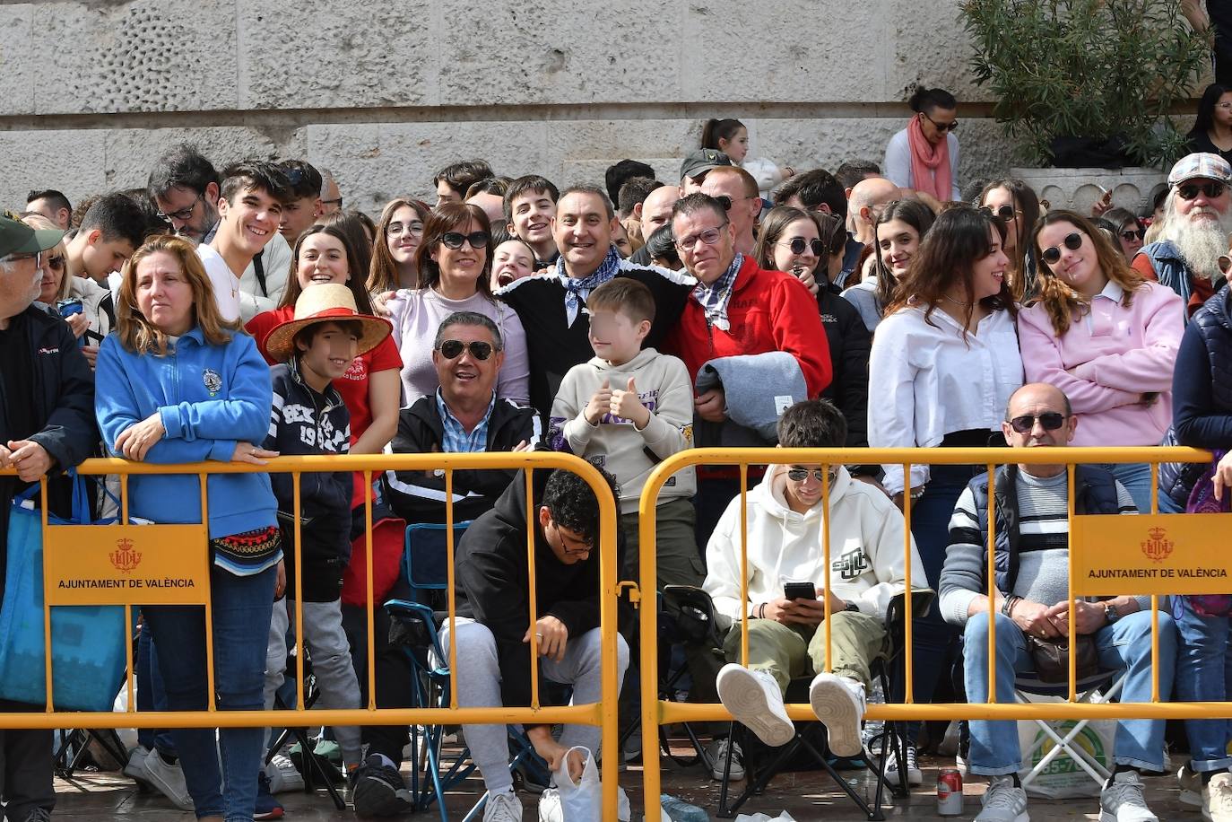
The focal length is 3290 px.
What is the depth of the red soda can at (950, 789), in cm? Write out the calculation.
Endpoints: (949, 768), (950, 816)
Actual size ~ 15.8 cm
Size in pixels = sqrt((950 - 949)**2 + (816 - 768)**2) = 48 px
Distance from the camera = focal length * actual size / size in pixels = 3290 * 15.8 / 48 = 1083.0 cm
